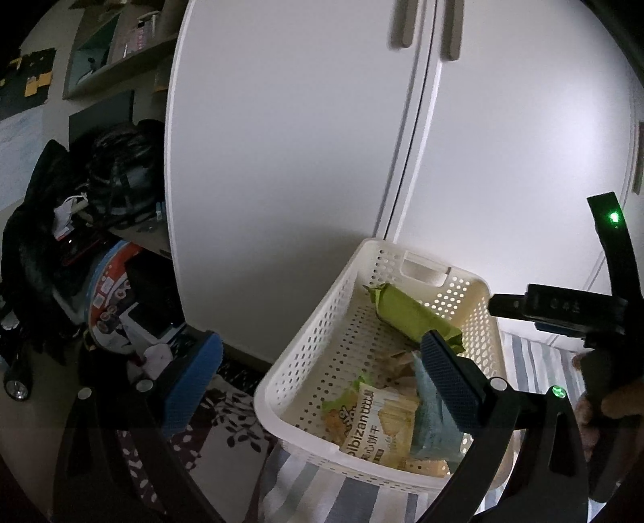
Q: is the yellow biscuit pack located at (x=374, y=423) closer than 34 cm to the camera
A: yes
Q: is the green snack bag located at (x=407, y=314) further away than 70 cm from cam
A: no
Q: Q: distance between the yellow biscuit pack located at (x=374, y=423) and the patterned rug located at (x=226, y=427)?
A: 55.1 cm
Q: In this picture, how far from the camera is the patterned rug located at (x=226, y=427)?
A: 50.9 cm
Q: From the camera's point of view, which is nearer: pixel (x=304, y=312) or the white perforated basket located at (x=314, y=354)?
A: the white perforated basket located at (x=314, y=354)
